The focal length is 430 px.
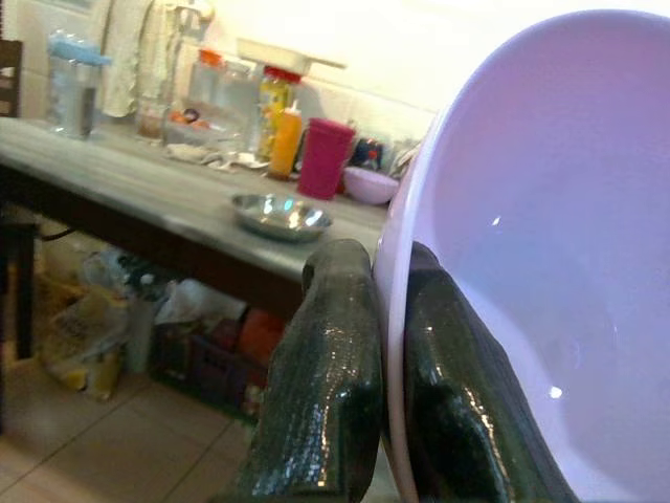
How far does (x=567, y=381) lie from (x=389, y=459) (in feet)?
0.31

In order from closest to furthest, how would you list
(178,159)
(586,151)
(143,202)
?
1. (586,151)
2. (143,202)
3. (178,159)

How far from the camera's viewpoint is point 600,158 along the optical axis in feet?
0.42

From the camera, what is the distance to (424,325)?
0.06 metres

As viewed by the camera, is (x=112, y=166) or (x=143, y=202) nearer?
(x=143, y=202)

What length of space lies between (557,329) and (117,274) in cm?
119.0

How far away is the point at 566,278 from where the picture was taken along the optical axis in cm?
13.6

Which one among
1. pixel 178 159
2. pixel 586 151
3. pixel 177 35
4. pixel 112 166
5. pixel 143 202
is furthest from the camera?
pixel 177 35

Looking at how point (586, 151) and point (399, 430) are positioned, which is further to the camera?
point (586, 151)

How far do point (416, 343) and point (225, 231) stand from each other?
55.9cm

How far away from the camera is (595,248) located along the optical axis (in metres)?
0.14

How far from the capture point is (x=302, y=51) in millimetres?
1014

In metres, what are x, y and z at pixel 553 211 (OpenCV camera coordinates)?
(0.069, -0.011, 0.133)

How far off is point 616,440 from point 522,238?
2.75 inches

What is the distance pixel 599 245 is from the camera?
0.14 metres

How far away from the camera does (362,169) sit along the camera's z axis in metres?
1.06

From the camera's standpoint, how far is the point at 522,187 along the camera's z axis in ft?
0.42

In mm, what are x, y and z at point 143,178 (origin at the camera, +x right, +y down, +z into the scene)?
(-337, -117, 747)

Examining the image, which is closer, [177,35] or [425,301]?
[425,301]

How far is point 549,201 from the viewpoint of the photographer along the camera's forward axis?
13.2 cm

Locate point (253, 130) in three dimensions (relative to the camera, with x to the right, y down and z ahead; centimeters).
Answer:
(-22.6, -31.9, 118.4)

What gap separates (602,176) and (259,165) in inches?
38.43

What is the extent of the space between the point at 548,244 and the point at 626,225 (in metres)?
0.03
